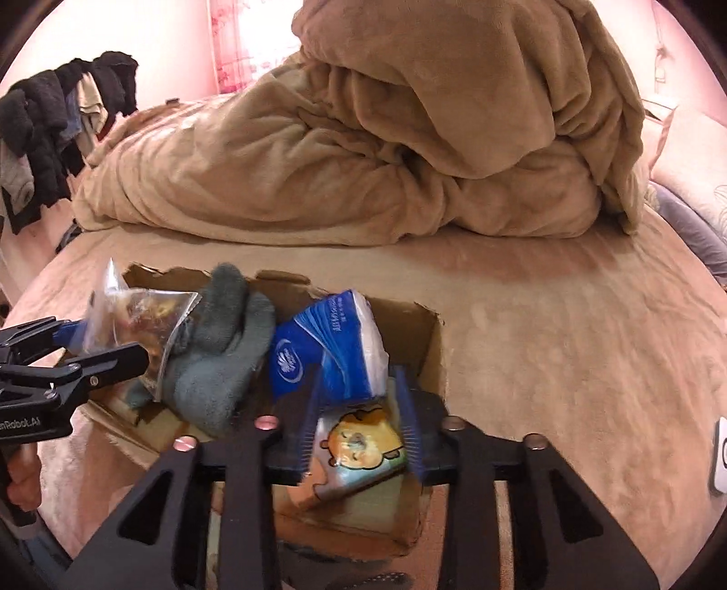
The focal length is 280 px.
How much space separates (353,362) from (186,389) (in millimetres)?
103

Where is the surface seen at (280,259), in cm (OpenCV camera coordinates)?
(-8.7, -4.2, 30.0)

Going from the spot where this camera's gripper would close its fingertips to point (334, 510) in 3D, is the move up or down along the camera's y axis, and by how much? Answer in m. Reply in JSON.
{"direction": "down", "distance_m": 0.080}

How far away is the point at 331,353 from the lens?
131 mm

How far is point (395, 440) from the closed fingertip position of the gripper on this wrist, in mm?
39

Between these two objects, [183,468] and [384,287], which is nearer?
[183,468]

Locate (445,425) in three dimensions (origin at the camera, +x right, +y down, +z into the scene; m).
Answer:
(0.027, 0.039, 0.077)

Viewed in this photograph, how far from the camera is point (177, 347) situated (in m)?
0.149

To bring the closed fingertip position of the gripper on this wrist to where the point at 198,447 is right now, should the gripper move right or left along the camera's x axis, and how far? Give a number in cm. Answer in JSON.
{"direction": "left", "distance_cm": 4.8}

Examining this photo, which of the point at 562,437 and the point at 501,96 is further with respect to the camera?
the point at 501,96

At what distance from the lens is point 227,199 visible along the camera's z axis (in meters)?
0.300

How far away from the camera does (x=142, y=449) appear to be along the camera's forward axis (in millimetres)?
134

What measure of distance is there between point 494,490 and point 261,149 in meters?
0.330

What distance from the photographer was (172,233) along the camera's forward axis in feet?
1.210

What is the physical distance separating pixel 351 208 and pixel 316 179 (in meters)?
0.052

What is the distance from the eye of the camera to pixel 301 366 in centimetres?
13.9

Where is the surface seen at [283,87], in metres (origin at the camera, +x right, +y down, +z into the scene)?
(-0.086, -0.241, 0.247)

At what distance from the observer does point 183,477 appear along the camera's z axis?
1.97 inches

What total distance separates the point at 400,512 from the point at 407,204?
0.286 meters

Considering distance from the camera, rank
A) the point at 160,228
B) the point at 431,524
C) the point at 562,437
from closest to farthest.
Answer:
the point at 431,524
the point at 562,437
the point at 160,228

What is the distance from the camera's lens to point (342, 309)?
136 mm

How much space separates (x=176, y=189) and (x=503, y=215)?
44.1 centimetres

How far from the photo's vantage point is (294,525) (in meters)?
0.114

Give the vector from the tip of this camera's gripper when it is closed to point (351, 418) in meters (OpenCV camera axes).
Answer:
(-0.005, 0.026, 0.006)

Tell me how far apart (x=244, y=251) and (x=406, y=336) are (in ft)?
0.788

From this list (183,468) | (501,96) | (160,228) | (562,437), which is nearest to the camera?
(183,468)

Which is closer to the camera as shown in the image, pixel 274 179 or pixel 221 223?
pixel 274 179
